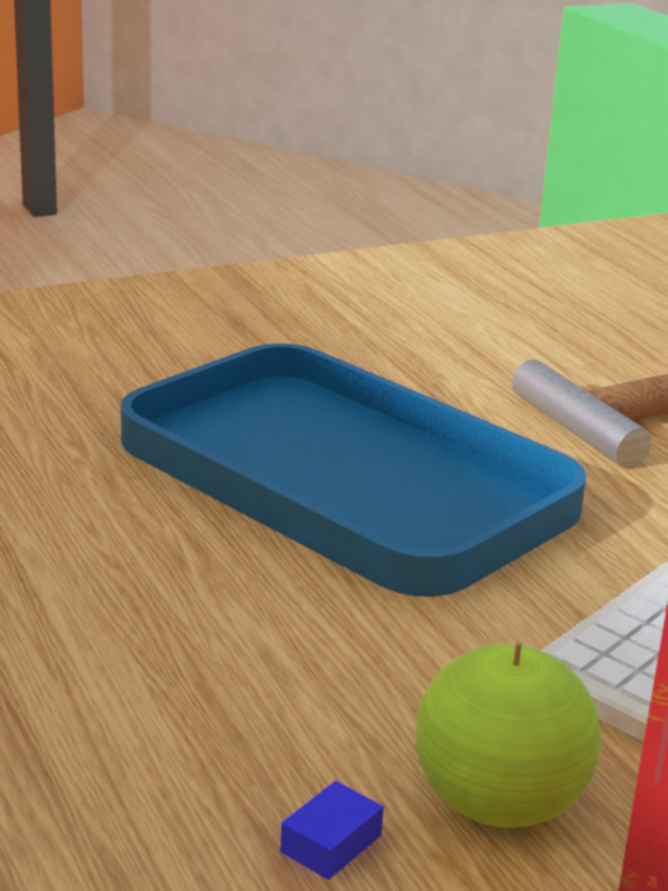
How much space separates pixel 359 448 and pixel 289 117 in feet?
11.168

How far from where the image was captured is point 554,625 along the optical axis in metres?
0.802

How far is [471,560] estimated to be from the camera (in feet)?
2.704

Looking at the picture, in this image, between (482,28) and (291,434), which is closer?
(291,434)

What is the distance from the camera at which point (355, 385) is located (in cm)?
101.5

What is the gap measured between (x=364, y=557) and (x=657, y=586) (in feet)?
0.495

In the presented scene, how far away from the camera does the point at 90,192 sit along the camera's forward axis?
3.877m

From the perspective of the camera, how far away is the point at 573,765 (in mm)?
632

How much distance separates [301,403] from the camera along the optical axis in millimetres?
1013

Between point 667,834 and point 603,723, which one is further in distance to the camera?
point 603,723

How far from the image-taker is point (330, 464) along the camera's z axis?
940 millimetres

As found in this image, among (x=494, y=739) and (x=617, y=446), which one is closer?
(x=494, y=739)

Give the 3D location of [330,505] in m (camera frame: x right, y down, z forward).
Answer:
(-0.002, 0.034, 0.895)

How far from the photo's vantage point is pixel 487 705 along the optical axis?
63.0 centimetres

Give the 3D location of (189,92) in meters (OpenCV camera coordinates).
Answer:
(-0.398, -0.970, 4.369)

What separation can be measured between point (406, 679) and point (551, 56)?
10.784 feet

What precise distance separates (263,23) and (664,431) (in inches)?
132.81
